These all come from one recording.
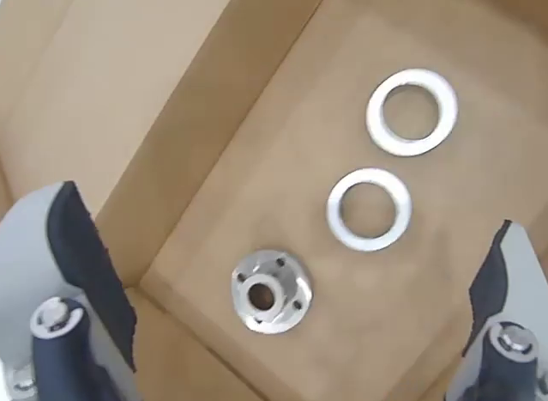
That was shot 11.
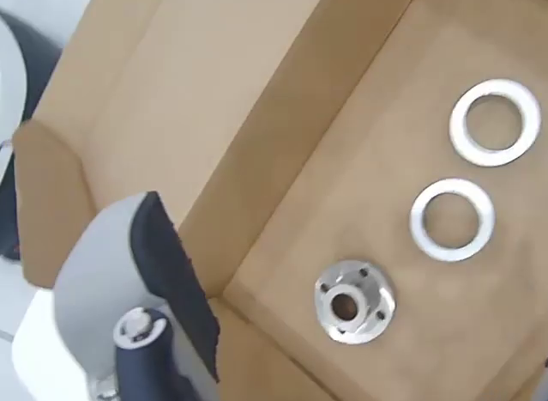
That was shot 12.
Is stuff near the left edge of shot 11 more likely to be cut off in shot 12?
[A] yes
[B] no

B

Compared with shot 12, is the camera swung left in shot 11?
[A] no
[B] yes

A

